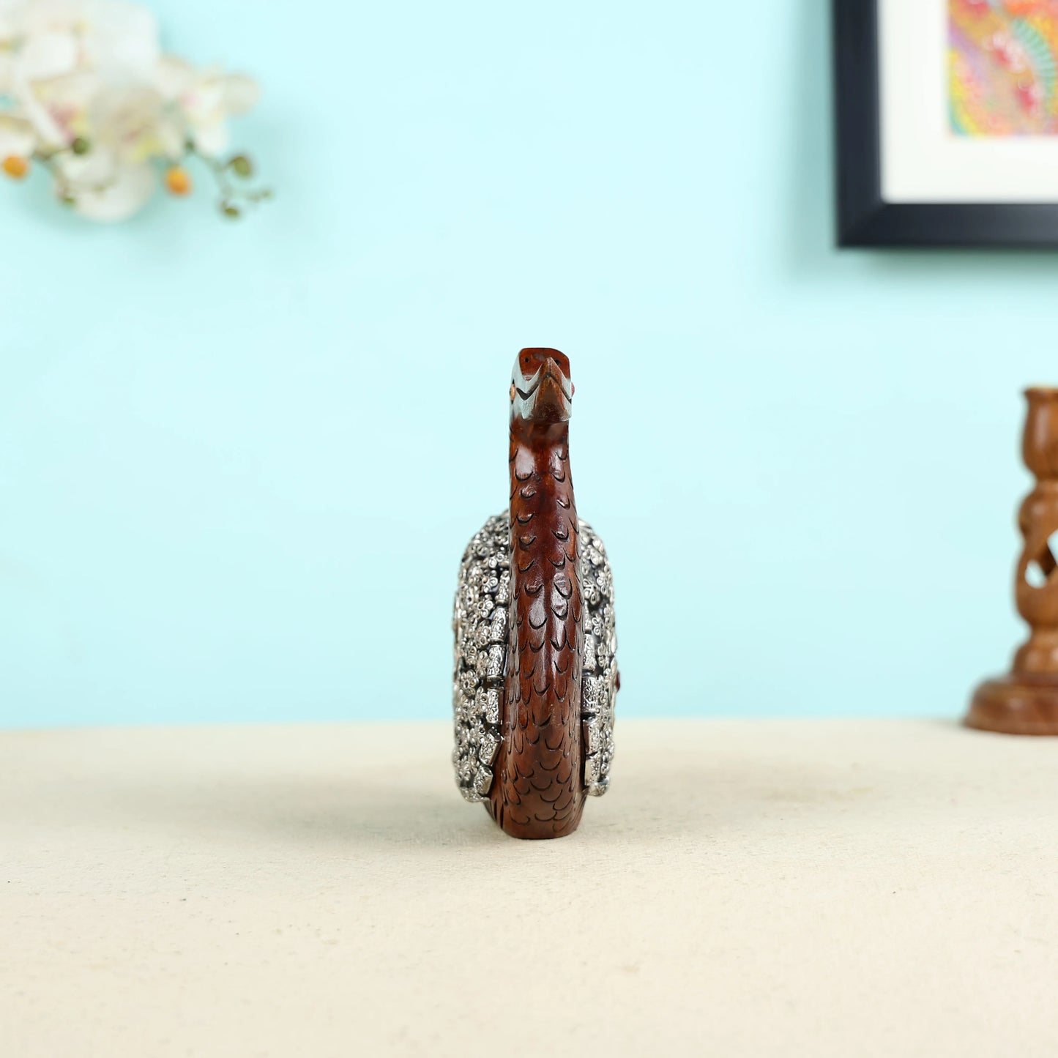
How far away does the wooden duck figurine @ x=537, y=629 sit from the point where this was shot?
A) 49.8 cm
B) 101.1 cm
A
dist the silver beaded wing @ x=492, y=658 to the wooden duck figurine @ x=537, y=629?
2.1 cm
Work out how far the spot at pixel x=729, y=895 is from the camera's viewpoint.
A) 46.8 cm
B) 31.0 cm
A
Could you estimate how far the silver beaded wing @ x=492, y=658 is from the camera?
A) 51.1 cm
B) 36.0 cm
A
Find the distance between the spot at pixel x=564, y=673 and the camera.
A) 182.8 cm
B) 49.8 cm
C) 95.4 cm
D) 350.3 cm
B
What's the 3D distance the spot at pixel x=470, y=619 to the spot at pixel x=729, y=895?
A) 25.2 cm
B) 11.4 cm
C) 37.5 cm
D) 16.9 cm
B
